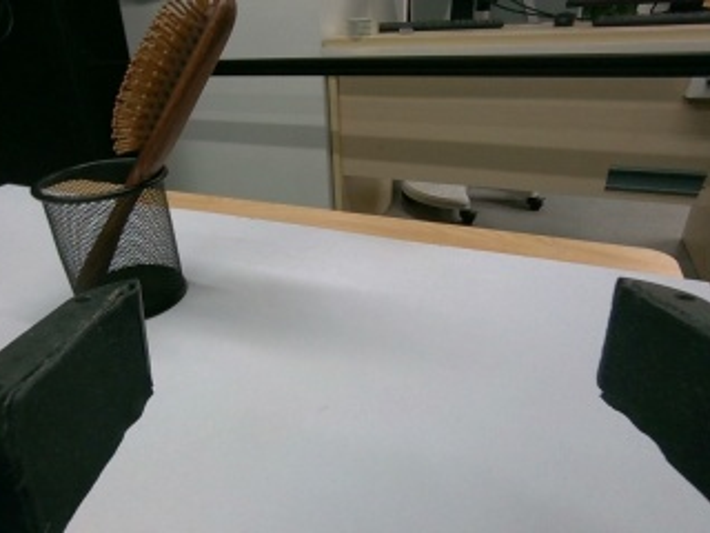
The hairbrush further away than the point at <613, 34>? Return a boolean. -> false
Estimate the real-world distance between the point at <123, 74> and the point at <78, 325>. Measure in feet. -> approx. 5.1 ft
